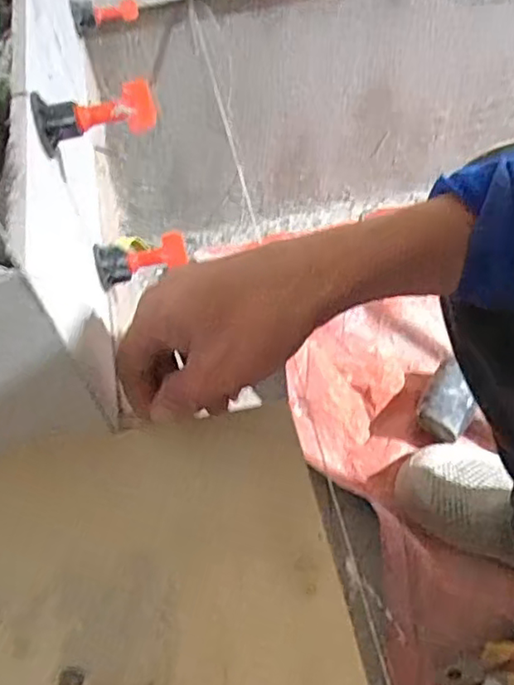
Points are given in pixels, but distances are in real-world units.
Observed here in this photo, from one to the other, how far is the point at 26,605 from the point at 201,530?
93mm

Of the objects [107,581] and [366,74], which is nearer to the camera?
[107,581]

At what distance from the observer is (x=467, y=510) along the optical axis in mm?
678

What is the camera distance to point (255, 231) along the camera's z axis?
94.4cm

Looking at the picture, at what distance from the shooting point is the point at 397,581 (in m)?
0.66

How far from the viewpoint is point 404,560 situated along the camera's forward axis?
664 millimetres

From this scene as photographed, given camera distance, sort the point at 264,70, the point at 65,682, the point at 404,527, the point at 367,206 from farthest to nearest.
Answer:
the point at 367,206, the point at 264,70, the point at 404,527, the point at 65,682

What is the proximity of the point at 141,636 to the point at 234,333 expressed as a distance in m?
0.15

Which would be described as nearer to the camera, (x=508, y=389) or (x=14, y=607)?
(x=14, y=607)

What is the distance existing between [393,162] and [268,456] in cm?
67.8

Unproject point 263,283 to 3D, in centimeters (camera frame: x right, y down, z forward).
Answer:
(0.3, -2.6, 27.6)

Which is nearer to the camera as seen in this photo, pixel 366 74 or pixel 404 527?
pixel 404 527

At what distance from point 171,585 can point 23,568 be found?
0.07 m

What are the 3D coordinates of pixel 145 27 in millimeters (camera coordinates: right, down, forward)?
(-119, -336, 662)

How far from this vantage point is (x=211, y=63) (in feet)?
2.37

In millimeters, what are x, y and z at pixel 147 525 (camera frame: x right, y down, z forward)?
(-58, 97, 327)

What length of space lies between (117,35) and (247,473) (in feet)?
1.75

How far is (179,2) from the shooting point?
2.103 ft

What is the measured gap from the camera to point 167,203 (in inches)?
34.62

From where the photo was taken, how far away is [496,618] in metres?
0.64

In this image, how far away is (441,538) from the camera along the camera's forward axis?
671 millimetres

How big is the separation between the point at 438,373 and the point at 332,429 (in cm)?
14.7

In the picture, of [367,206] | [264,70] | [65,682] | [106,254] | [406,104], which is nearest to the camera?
[65,682]
